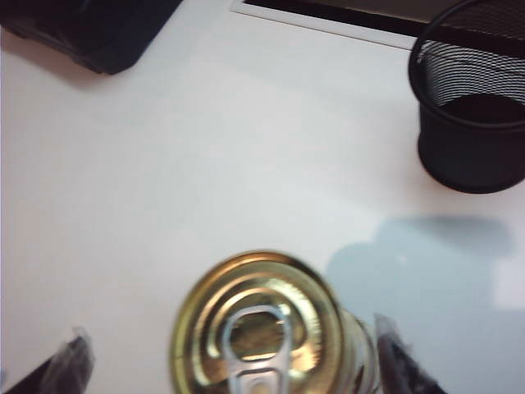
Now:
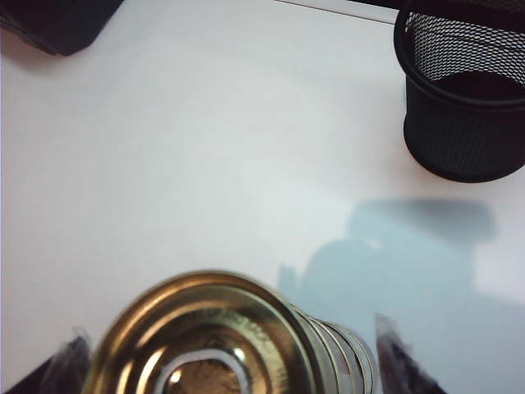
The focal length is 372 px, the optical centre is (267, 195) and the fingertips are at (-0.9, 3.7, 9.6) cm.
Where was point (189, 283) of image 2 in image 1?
[248, 259]
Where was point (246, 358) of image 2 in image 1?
[288, 311]
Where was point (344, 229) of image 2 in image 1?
[363, 236]
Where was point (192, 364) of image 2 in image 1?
[250, 315]
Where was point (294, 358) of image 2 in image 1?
[324, 311]
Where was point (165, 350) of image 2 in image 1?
[230, 306]
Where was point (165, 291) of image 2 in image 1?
[230, 265]
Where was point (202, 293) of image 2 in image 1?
[256, 267]
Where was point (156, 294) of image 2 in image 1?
[224, 266]
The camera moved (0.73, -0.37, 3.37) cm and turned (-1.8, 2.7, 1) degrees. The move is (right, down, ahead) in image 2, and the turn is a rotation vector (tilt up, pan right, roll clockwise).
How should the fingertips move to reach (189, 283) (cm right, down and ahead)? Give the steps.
Same point in image 1: (248, 259)
Lens distortion: small
With the camera's turn undone = (248, 259) rotated by (1.8, -2.7, -1) degrees = (232, 248)
Disparity in x = 232 − 189 = 43 px
Pixels from centre = 232 − 267 = -35 px
Depth = (focal length × move right − pixels from centre × move ahead) ÷ disparity = (372 × 0.73 − (-35) × 3.37) ÷ 43 = (271.56 − (-117.95)) ÷ 43 = 389.51 ÷ 43 = 9.1 cm
Right of the camera = (x − centre x) × depth ÷ focal length = (189 − 267) × 9.1 ÷ 372 = -1.9 cm
Down from the camera = (y − centre y) × depth ÷ focal length = (283 − 195) × 9.1 ÷ 372 = 2.2 cm
Offset = (right, down, depth) − fingertips = (-1.9, 2.2, 9.1) − (-0.9, 3.7, 9.6) = (-1.0, -1.5, -0.5) cm
Between the fingers? maybe
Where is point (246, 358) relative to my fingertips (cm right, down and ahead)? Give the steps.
Same point in image 1: (288, 311)
Lens distortion: small
With the camera's turn undone = (288, 311) rotated by (1.8, -2.7, -1) degrees = (272, 298)
Disparity in y = 298 − 358 = -60 px
Pixels from centre = 298 − 195 = 103 px
Depth = (focal length × move down − pixels from centre × move ahead) ÷ disparity = (372 × (-0.37) − 103 × 3.37) ÷ (-60) = (-137.64 − 347.11) ÷ (-60) = -484.75 ÷ (-60) = 8.1 cm
Right of the camera = (x − centre x) × depth ÷ focal length = (246 − 267) × 8.1 ÷ 372 = -0.5 cm
Down from the camera = (y − centre y) × depth ÷ focal length = (358 − 195) × 8.1 ÷ 372 = 3.5 cm
Offset = (right, down, depth) − fingertips = (-0.5, 3.5, 8.1) − (-0.9, 3.7, 9.6) = (0.4, -0.2, -1.5) cm
Between the fingers? yes
